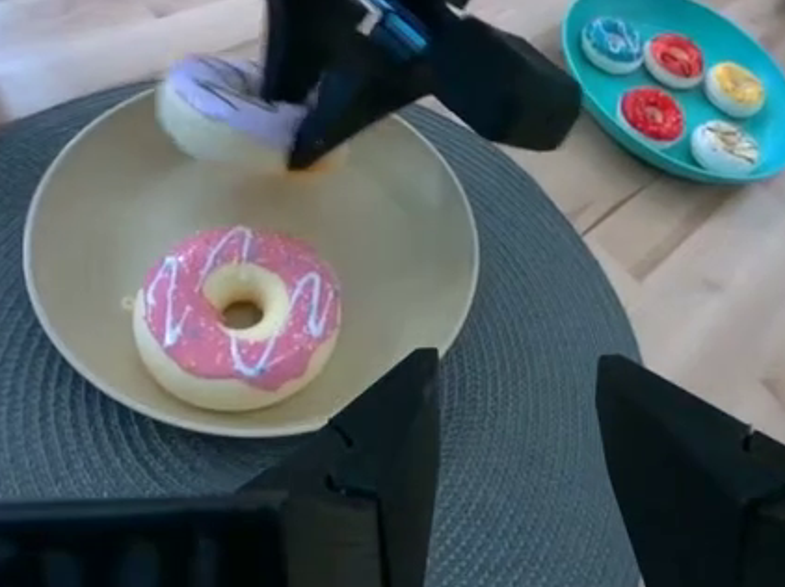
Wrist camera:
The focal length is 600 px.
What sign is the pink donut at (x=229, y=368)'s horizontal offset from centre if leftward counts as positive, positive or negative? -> positive
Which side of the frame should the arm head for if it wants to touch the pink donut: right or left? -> left
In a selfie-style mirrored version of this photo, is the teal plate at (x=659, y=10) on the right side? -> no
